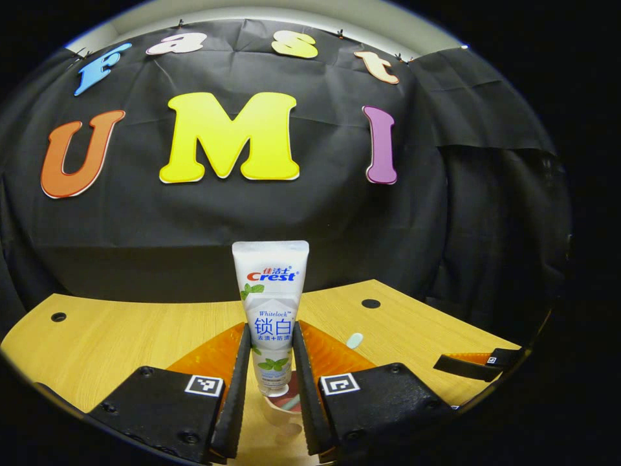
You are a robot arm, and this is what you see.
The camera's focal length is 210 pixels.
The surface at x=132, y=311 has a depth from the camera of 12.4 in.
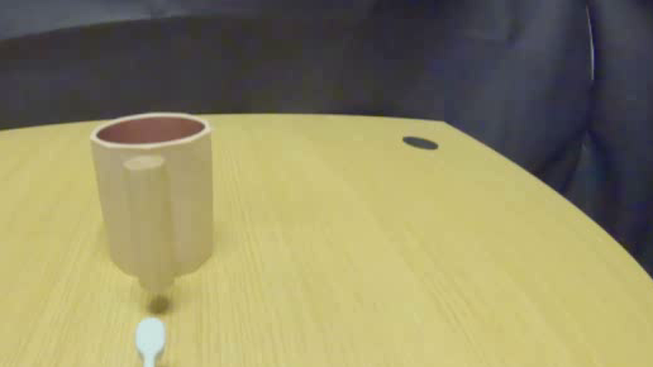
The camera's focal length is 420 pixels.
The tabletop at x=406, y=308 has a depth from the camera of 10.3 in.
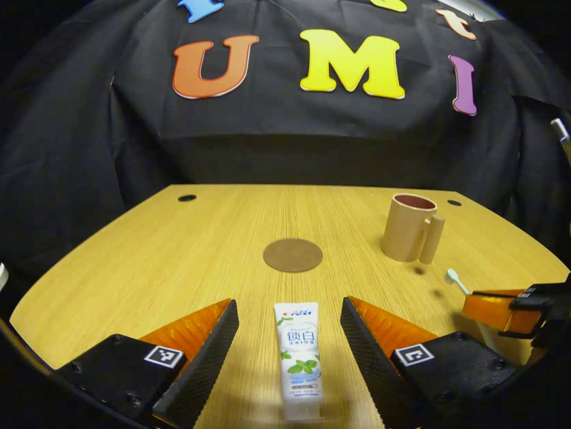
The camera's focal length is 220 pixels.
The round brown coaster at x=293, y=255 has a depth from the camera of 12.6 in.
